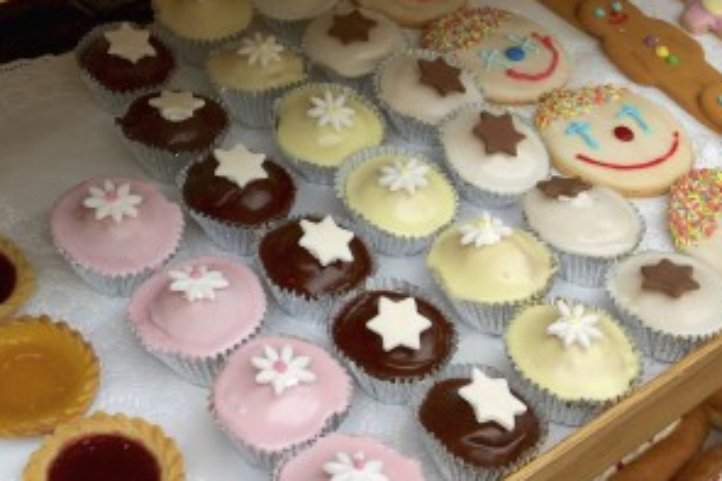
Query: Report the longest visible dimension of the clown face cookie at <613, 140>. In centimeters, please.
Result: It's 9.6 cm long.
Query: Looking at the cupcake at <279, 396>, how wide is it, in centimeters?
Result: Roughly 6.7 cm.
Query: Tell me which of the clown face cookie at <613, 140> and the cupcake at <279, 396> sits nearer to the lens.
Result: the cupcake
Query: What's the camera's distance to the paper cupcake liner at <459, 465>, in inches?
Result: The depth is 39.1 in.
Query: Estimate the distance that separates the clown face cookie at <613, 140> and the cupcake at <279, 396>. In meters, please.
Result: About 0.282 m, straight-line.
